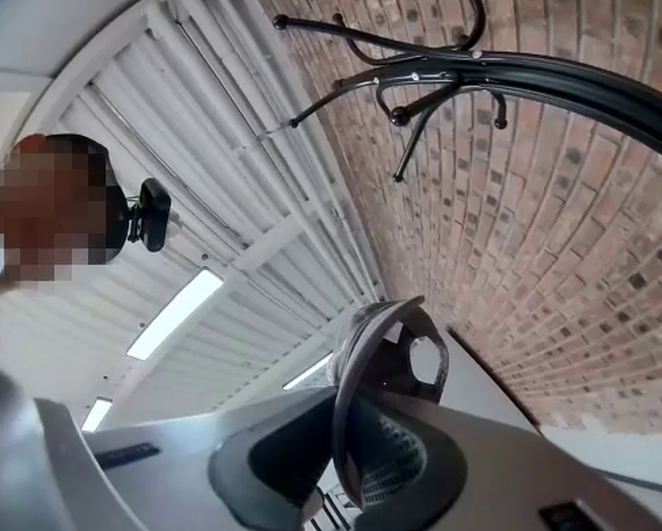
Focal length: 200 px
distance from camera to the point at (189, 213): 1.50 meters
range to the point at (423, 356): 1.47 meters
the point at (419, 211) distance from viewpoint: 0.99 meters
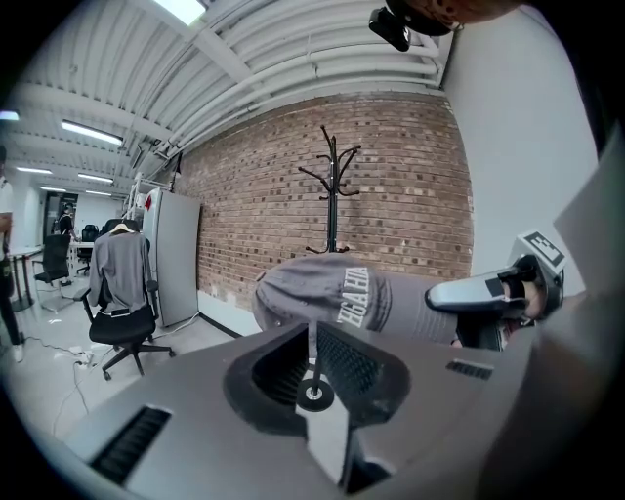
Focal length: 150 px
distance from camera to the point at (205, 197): 1.65 meters
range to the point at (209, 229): 1.60 meters
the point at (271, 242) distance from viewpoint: 1.29 meters
